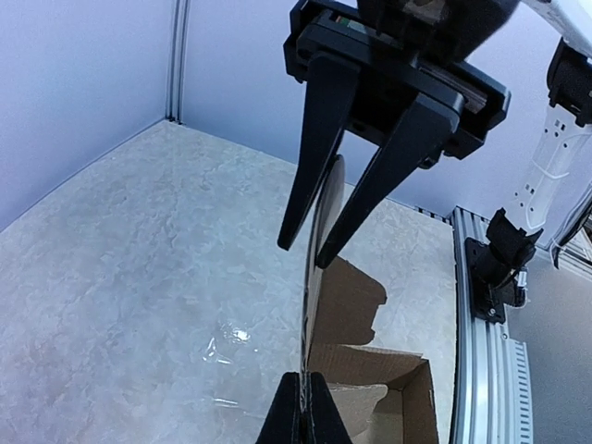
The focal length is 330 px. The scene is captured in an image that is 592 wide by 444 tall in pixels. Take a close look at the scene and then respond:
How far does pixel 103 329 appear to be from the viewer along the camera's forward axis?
0.323 m

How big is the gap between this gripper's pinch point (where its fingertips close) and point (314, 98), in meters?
0.101

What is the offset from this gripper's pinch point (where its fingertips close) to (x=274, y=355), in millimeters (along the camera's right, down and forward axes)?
(-28, 102, 261)

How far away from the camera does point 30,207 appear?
440 millimetres

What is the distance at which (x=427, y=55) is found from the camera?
111mm

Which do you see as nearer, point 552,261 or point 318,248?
point 318,248

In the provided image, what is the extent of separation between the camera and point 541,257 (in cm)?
62.5

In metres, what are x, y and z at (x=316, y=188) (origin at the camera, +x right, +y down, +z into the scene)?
(0.008, -0.013, 0.126)

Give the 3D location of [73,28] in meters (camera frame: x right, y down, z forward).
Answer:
(-0.367, -0.319, 0.380)

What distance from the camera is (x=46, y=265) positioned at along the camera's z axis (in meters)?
0.359

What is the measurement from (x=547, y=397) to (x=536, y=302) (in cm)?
20.9

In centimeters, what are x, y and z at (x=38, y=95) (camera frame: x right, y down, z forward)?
(-41.1, -20.1, 37.7)

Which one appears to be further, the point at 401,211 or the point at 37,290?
the point at 401,211

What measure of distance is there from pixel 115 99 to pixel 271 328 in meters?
0.538

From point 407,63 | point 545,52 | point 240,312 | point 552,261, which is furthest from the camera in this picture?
point 552,261

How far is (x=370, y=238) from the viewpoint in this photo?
549 mm

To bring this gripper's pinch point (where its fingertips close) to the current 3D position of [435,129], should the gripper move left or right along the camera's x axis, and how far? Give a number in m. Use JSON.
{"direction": "right", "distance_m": 0.050}

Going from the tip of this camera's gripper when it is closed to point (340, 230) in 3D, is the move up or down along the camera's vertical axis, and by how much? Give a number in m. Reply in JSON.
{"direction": "up", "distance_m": 0.048}

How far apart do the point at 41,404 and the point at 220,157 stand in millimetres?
536

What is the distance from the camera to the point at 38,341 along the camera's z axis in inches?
11.09

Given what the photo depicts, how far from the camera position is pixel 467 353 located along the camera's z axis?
0.401 m

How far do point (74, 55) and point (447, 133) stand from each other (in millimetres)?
583

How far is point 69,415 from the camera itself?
23.7cm

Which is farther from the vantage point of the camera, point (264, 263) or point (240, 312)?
point (264, 263)

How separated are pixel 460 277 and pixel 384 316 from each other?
19.5 centimetres

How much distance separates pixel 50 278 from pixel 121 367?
0.169 meters

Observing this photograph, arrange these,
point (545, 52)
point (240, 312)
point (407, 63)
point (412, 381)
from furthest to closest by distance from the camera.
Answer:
point (545, 52) > point (240, 312) > point (412, 381) > point (407, 63)
